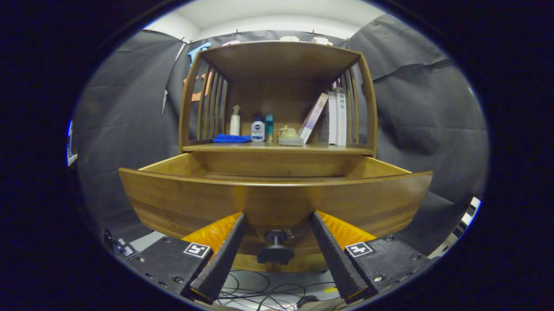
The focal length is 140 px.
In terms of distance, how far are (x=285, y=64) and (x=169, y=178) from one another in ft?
1.84

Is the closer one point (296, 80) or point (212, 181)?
point (212, 181)

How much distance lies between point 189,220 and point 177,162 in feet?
0.66

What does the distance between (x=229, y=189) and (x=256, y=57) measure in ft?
1.68

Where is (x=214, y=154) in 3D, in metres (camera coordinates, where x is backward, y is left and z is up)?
(-0.414, 0.195, 0.005)

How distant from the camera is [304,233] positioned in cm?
14.6

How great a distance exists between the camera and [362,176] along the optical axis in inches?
13.09

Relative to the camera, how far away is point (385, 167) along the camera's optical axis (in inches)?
9.45

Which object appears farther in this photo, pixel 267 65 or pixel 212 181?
pixel 267 65

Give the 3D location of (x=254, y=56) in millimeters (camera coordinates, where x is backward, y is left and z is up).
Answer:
(-379, 84, 404)

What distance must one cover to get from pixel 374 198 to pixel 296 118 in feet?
1.90

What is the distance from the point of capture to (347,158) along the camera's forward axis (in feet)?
1.36

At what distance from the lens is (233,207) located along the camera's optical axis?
0.449ft

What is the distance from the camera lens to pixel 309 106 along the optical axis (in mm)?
638

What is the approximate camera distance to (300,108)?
2.105 feet

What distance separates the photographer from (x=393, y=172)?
20.9 cm

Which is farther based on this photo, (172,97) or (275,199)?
(172,97)

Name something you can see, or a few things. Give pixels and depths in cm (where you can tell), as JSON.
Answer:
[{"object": "blue cloth", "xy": [231, 138], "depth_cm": 52.6}, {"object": "white-and-blue bottle", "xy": [258, 129], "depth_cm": 62.3}, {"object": "white spray bottle", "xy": [235, 121], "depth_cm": 61.1}, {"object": "countertop", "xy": [329, 149], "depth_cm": 34.2}, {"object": "dark round knob", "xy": [275, 249]}]
